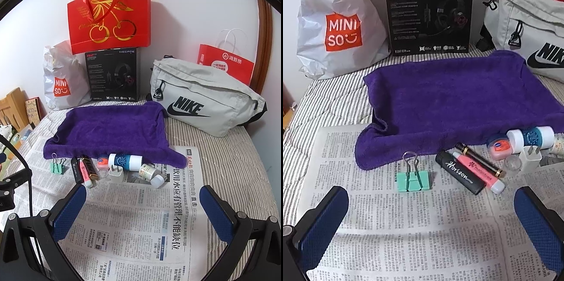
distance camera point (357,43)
15.1 inches
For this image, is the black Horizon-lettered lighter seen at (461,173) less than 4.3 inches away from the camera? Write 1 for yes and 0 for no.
0
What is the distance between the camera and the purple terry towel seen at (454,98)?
14.4 inches
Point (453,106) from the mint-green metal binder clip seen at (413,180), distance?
6.4 inches
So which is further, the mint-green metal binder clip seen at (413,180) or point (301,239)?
the mint-green metal binder clip seen at (413,180)
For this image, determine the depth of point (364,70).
18.2 inches
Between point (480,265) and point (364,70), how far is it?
18.5 inches
